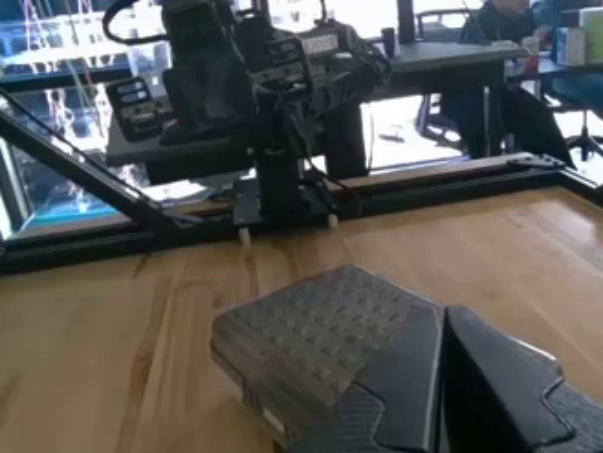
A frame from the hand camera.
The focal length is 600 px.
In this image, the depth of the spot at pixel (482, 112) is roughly 108.1 in.
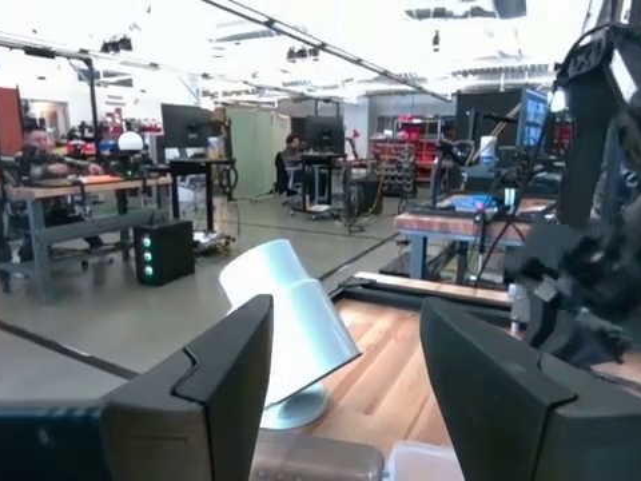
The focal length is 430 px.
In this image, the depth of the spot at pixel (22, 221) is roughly 140.7 in.
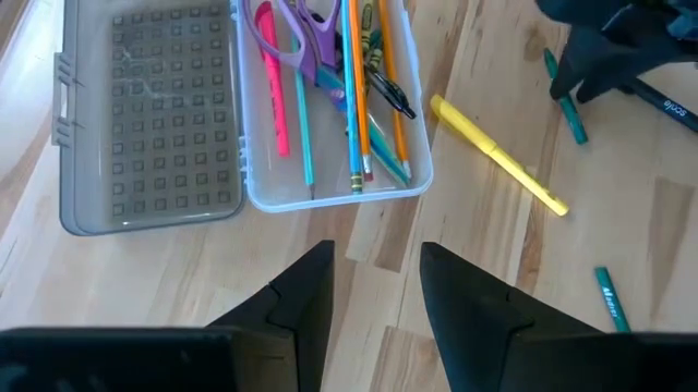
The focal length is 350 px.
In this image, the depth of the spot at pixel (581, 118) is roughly 11.5 in.
